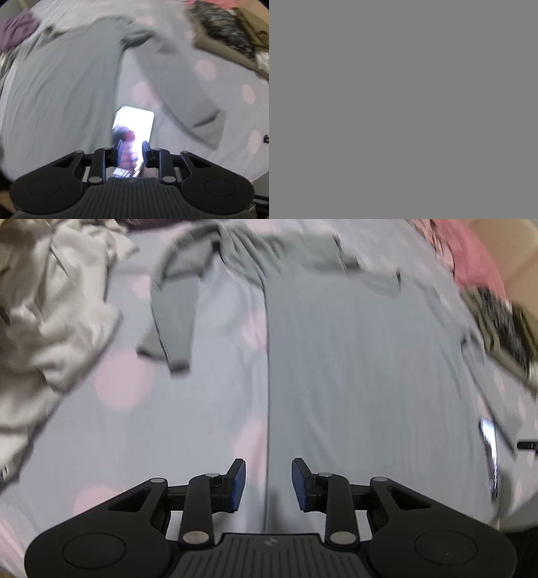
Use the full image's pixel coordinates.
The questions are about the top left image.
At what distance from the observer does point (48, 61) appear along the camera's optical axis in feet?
1.08

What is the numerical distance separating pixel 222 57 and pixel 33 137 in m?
0.62

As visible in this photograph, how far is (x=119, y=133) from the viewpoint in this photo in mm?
259

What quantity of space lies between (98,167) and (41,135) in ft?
0.96

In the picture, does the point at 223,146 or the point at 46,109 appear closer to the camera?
the point at 223,146

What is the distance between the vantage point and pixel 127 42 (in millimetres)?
338

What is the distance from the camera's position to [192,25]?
1.206 ft

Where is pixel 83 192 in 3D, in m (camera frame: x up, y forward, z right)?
(-0.036, 0.047, -0.022)

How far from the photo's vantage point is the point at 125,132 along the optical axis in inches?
10.22

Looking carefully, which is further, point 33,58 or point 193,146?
point 33,58

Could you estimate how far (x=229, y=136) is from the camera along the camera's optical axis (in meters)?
0.25

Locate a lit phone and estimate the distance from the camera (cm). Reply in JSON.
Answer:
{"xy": [134, 124], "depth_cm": 26.3}

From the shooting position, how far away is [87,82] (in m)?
0.30

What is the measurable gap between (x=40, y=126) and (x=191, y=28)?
23.72 inches

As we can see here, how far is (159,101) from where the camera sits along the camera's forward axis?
28.2cm

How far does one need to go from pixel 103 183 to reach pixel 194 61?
1.233 ft

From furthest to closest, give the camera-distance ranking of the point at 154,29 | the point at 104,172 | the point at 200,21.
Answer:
the point at 154,29, the point at 200,21, the point at 104,172

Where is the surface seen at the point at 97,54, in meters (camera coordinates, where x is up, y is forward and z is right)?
(0.173, 0.328, -0.101)
